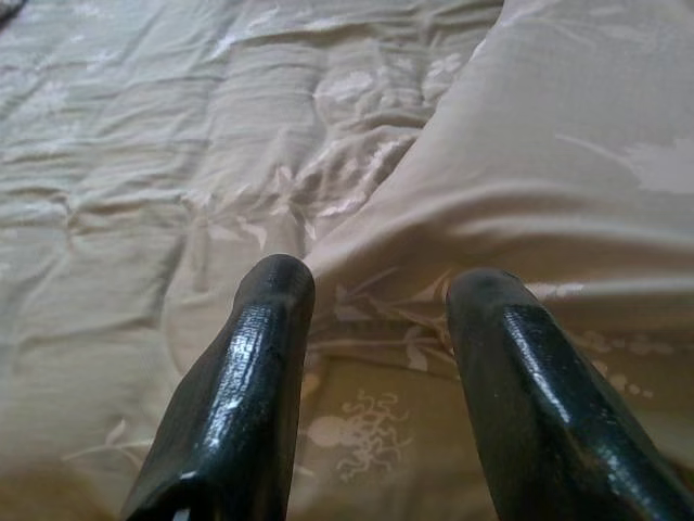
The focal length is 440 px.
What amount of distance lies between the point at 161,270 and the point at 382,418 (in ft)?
0.806

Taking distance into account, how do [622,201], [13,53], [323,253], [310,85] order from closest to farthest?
[622,201] → [323,253] → [310,85] → [13,53]

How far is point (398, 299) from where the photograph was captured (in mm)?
313

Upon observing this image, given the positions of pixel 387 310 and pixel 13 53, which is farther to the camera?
pixel 13 53

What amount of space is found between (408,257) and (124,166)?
37.9 centimetres

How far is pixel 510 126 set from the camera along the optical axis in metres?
0.321

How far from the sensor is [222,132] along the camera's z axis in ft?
1.695

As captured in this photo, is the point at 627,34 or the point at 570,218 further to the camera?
the point at 627,34

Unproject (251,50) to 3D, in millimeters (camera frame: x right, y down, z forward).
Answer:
(-144, -303, 614)

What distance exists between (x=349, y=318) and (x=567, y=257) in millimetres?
160

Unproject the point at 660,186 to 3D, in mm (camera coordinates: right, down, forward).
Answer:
(189, -48, 265)

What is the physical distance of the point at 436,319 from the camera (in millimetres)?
306

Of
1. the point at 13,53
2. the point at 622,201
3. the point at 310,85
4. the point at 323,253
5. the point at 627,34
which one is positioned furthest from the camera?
the point at 13,53

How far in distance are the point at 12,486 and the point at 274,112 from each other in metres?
0.437

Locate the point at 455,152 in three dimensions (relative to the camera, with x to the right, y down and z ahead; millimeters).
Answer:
(74, -80, 312)

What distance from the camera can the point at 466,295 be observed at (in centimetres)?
9.1

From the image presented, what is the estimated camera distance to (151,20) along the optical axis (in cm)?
68.8

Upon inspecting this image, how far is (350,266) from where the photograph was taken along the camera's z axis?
12.06 inches

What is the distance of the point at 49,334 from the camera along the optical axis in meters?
0.378

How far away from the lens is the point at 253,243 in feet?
1.357

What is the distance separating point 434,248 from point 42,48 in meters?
0.738

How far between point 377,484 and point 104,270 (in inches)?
12.40
